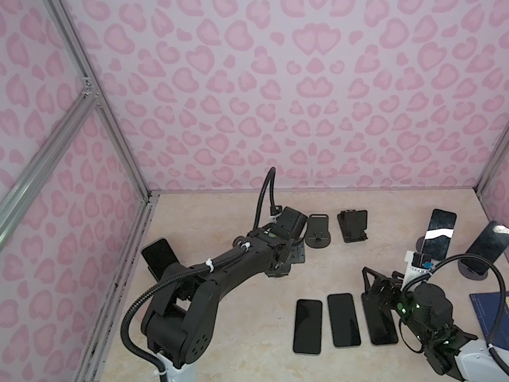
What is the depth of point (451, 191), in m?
1.24
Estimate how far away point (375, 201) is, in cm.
120.6
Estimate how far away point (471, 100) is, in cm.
101.5
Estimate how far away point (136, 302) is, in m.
0.45
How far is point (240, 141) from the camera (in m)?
1.11
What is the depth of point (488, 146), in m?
1.14
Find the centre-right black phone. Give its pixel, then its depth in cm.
(344, 317), 92.9 cm
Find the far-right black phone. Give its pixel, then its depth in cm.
(491, 243), 94.2 cm
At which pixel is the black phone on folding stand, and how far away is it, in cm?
(379, 317), 102.2 cm
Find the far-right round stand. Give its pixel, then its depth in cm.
(467, 272), 102.6 cm
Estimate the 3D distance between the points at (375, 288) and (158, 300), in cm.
45.1
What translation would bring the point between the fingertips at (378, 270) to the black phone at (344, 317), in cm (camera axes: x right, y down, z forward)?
-7.5, 13.4, 6.6
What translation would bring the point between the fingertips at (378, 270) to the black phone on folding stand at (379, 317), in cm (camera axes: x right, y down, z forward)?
4.1, 15.9, 16.0
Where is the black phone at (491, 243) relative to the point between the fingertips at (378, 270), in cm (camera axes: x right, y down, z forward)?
32.1, -6.3, 8.0
